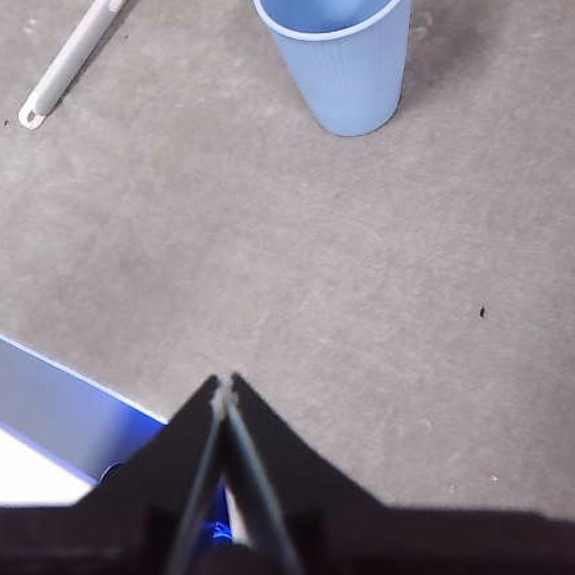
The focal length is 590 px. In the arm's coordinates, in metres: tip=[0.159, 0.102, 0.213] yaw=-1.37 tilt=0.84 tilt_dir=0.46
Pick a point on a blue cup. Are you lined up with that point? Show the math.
Blue cup: at (334, 13)
Spot straight below the gripper: (331, 485)
Offset right in the image: about 0.027 m
Offset up in the image: about 0.264 m
Image right, in the arm's axes = (cos(yaw), sin(yaw)) = (cos(-1.37), sin(-1.37)) = (0.199, -0.980)
Image up, in the arm's axes = (-sin(yaw), cos(yaw)) = (0.980, 0.199)
Move = offset right * image right + offset up * image up = 0.027 * (0.199, -0.980) + 0.264 * (0.980, 0.199) = (0.264, 0.026) m
Target = tip + move = (0.159, 0.102) + (0.264, 0.026) = (0.423, 0.128) m
Length of the move = sqrt(0.264^2 + 0.026^2) = 0.265 m
Lined up (within 0.02 m)? 0.265 >= 0.02, so no
